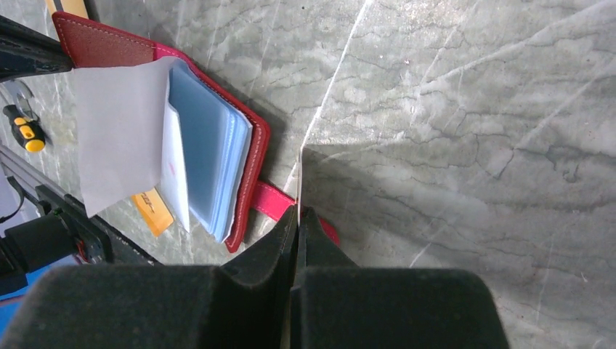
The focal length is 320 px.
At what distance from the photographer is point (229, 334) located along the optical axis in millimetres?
40

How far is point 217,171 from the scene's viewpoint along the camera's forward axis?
0.564 feet

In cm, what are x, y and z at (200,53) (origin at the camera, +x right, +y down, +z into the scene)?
(-6.5, -6.9, 18.1)

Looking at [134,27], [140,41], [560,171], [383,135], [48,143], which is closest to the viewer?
[560,171]

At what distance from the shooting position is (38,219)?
40.7 cm

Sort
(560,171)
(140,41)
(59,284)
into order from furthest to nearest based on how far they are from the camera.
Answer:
(140,41), (560,171), (59,284)

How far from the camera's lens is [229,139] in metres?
0.16

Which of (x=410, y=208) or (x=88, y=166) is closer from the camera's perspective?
(x=410, y=208)

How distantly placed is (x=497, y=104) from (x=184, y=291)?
0.11 meters

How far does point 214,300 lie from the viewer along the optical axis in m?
0.03

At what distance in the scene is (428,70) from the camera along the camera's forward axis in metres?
0.12

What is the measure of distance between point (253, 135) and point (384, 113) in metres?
0.07

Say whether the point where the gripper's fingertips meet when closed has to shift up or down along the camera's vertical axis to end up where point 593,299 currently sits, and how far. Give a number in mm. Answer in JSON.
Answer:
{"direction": "down", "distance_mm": 26}

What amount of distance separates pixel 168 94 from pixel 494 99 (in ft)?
0.53

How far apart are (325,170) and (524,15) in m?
0.10

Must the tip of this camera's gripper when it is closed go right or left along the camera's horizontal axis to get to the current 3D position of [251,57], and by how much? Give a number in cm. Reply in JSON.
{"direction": "left", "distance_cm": 2.6}

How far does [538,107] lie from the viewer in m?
0.10

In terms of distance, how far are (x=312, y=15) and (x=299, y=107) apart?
41mm

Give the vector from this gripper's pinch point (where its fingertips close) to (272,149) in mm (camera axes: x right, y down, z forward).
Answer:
(-17, -32, 25)

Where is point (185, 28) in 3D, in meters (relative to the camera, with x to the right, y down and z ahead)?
(-0.074, -0.084, 0.182)

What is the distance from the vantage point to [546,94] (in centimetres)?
9.8

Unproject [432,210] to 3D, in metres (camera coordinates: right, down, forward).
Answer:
(0.050, 0.016, 0.133)

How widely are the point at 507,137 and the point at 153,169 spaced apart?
19.2 cm

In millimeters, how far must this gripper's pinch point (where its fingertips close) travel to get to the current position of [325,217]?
23

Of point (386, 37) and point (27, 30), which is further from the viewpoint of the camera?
point (27, 30)

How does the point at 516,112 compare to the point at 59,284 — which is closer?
the point at 59,284

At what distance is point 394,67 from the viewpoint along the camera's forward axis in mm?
122
